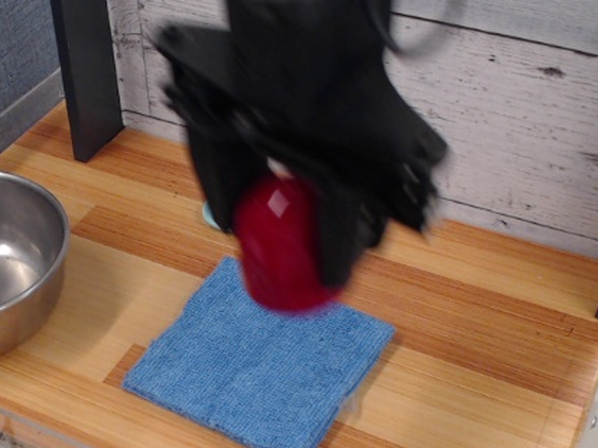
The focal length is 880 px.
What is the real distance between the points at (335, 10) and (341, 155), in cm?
4.8
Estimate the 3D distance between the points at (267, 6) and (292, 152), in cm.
6.3
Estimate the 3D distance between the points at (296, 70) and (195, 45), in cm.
5.3
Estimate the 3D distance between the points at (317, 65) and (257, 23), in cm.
1.9
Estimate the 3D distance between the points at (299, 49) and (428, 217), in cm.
6.5
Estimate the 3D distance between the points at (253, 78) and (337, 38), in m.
0.027
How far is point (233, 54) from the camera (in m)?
0.249
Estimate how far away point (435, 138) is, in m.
0.244
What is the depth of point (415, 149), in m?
0.242
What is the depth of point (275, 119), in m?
0.254
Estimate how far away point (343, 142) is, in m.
0.248
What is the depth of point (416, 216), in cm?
25.6
